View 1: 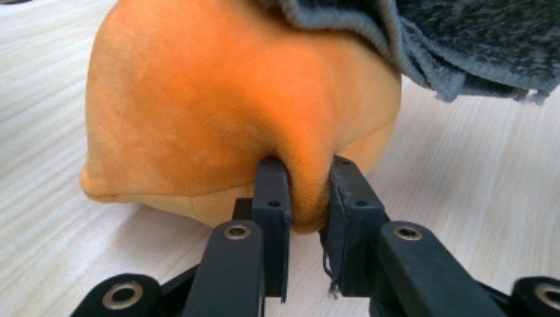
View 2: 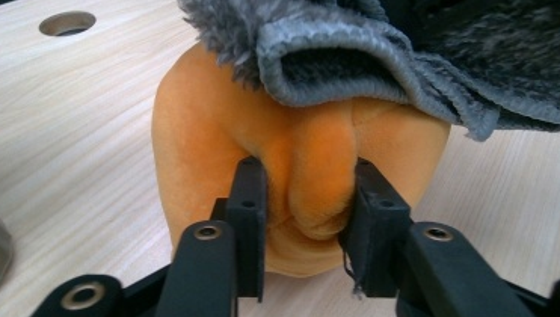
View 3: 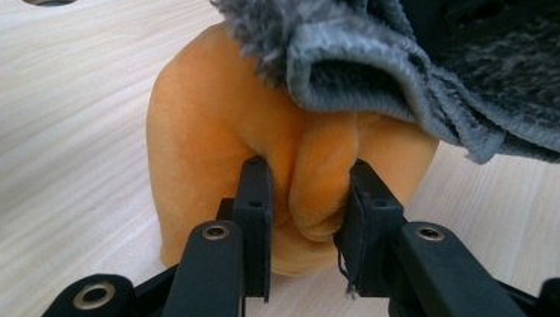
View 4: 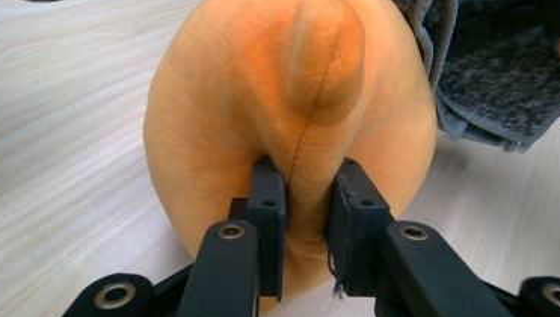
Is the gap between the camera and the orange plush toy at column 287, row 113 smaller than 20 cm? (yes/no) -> Yes
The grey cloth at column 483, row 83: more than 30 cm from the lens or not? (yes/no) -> No
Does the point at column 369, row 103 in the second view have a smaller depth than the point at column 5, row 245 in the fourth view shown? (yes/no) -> Yes
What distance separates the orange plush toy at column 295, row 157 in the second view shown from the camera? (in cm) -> 8.8 cm
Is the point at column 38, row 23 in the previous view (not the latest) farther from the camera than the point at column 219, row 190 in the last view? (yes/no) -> Yes
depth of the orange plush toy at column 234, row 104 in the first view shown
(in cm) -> 9.0 cm
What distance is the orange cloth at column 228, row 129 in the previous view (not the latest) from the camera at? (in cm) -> 9.7 cm
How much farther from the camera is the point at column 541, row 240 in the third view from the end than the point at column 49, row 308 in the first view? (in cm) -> 4.8 cm
